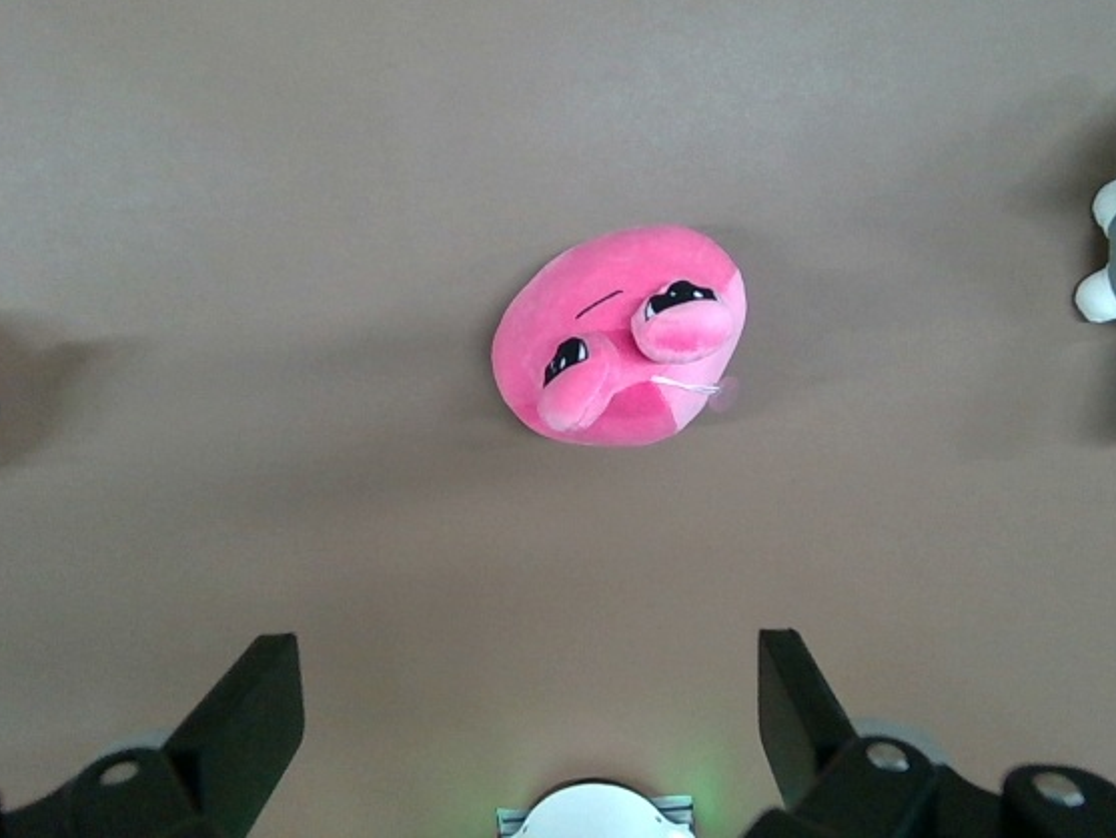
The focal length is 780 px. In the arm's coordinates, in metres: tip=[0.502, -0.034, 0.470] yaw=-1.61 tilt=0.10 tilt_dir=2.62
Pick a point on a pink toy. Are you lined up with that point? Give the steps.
Pink toy: at (614, 345)
Going straight down, the gripper lands at: (579, 365)
Gap right in the image ~ 0.020 m
Gap up in the image ~ 0.006 m
Image right, in the arm's axes = (cos(yaw), sin(yaw)) = (cos(-1.61), sin(-1.61)) = (-0.039, -0.999)
Image up, in the arm's axes = (-sin(yaw), cos(yaw)) = (0.999, -0.039)
Move = gap right * image right + gap up * image up = 0.020 * (-0.039, -0.999) + 0.006 * (0.999, -0.039) = (0.005, -0.020) m
New position = tip + move = (0.502, -0.034) + (0.005, -0.020) = (0.507, -0.054) m
Length of the move = sqrt(0.005**2 + (-0.020)**2) = 0.021 m
Lined up (within 0.02 m)? 0.021 >= 0.02, so no
